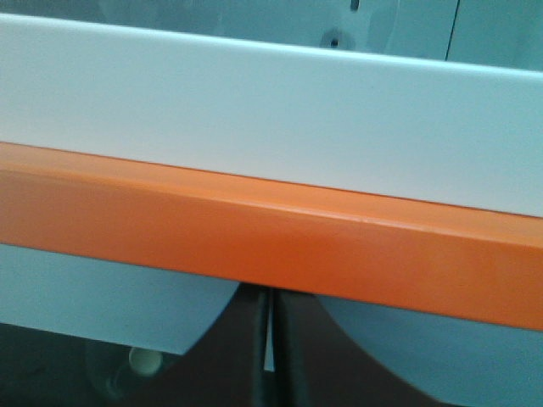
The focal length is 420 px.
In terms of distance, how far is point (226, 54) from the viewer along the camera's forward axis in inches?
4.55

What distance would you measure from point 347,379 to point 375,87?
7.7 centimetres

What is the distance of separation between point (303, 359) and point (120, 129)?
0.265 ft

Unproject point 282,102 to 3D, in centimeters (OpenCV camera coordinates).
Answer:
(0.2, -2.4, 11.6)

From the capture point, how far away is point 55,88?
0.387 ft

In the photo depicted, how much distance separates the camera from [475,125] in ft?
0.378

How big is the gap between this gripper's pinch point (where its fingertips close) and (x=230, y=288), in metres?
0.025

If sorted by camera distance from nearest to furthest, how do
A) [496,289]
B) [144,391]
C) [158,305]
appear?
[144,391], [496,289], [158,305]

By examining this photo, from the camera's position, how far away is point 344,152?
0.116 meters

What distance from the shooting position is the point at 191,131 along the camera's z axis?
11.6 cm

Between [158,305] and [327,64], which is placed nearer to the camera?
[327,64]

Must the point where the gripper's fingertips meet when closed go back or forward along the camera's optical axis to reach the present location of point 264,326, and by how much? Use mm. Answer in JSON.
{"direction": "back", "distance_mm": 28}

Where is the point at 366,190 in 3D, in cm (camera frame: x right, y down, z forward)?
(2.5, 0.0, 11.2)

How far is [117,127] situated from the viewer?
11.8 cm

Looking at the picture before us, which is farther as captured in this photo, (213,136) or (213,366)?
(213,136)

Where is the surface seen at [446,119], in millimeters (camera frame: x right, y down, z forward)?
(47, -19, 116)

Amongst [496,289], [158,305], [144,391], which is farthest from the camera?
[158,305]

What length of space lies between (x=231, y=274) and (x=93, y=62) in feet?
0.225

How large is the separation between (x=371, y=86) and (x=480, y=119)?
3.1 centimetres

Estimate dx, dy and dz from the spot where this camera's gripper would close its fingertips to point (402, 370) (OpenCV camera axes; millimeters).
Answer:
(44, 32, 25)

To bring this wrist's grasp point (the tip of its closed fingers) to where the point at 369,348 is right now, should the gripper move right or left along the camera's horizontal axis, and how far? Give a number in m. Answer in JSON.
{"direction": "right", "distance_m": 0.029}

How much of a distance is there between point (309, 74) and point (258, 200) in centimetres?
3.8

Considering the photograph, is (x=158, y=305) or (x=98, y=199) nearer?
(x=98, y=199)

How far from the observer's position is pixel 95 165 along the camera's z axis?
0.373 ft

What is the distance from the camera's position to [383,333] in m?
0.151

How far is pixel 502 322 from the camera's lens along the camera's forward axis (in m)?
0.104

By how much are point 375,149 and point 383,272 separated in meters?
0.034
